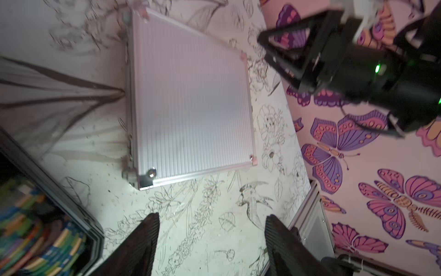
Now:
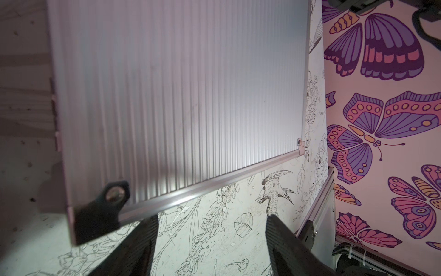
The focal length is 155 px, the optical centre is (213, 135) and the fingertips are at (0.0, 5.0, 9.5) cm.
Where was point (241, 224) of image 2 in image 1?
[224, 220]
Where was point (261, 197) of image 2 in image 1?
[240, 202]
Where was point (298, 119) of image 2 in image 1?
[246, 143]
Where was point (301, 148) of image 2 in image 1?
[254, 160]
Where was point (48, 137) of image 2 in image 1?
[116, 161]
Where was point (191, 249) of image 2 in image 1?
[188, 232]
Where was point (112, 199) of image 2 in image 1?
[150, 178]
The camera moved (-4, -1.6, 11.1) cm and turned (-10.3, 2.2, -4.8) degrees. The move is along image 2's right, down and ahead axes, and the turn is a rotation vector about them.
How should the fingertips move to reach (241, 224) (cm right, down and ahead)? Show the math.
In image 1: (224, 220)
Lens distortion: small
Without the rotation = (224, 220) rotated by (10.3, -2.2, 4.8) degrees = (212, 187)
Parallax in y = 187 - 224 = -37 px
Pixels from centre = 187 - 135 = 52 px
Depth = (focal length * move down - pixels from centre * move ahead) / parallax = (155 * (-1.6) - 52 * 11.1) / (-37) = (-248 - 577.2) / (-37) = -825.2 / (-37) = 22.3 cm
Right of the camera: about 4.0 cm
Down from the camera: about 12.1 cm
Offset = (right, down, depth) - fingertips = (4.0, 12.1, 22.3) - (0.0, 5.0, 9.5) = (4.0, 7.1, 12.8) cm
Between the fingers? no
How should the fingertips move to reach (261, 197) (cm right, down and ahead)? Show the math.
In image 1: (240, 202)
Lens distortion: small
Without the rotation = (240, 202) rotated by (10.3, -2.2, 4.8) degrees = (228, 172)
Parallax in x = 228 - 261 = -33 px
Pixels from centre = 228 - 213 = 15 px
Depth = (focal length * move right - pixels from centre * move ahead) / parallax = (155 * (-4) - 15 * 11.1) / (-33) = (-620 - 166.5) / (-33) = -786.5 / (-33) = 23.8 cm
Right of the camera: about 7.4 cm
Down from the camera: about 9.1 cm
Offset = (right, down, depth) - fingertips = (7.4, 9.1, 23.8) - (0.0, 5.0, 9.5) = (7.4, 4.1, 14.3) cm
Between the fingers? no
